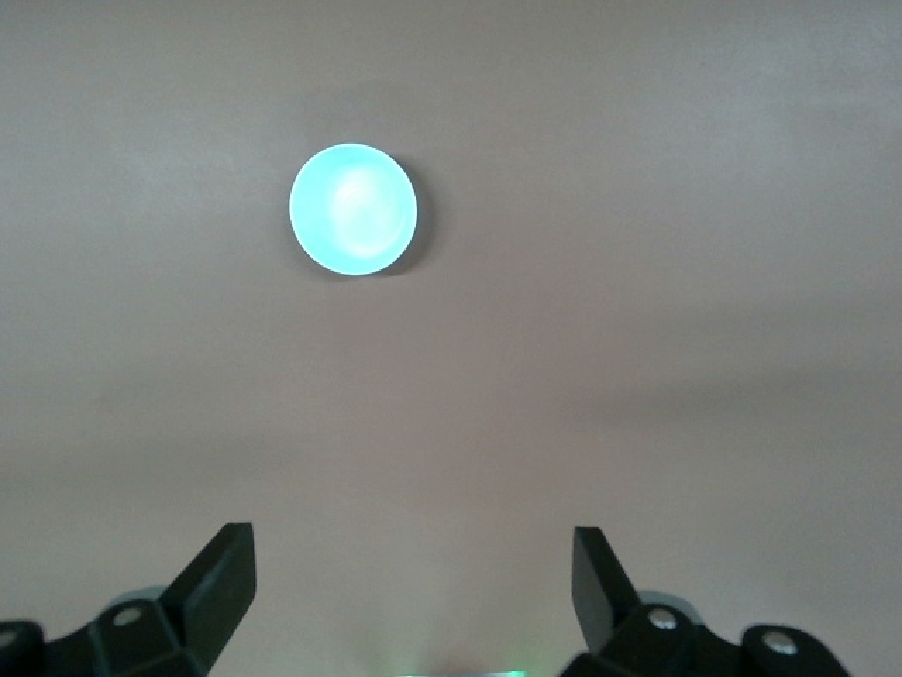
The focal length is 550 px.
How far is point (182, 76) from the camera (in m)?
0.526
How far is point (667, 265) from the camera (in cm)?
55.3
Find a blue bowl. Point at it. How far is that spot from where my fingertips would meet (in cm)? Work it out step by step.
Where the fingertips would meet: pixel (418, 539), depth ~ 16.4 cm
Blue bowl: pixel (354, 210), depth ~ 54.5 cm
Forward = object depth - fingertip depth = 54.5 - 16.4 = 38.1 cm
Right of the fingertips ~ -8.9 cm
Down from the fingertips ~ -18.9 cm
Total distance = sqrt(forward**2 + right**2 + down**2) = sqrt(38.1**2 + (-8.9)**2 + (-18.9)**2) = 43.5 cm
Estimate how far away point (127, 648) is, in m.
0.097
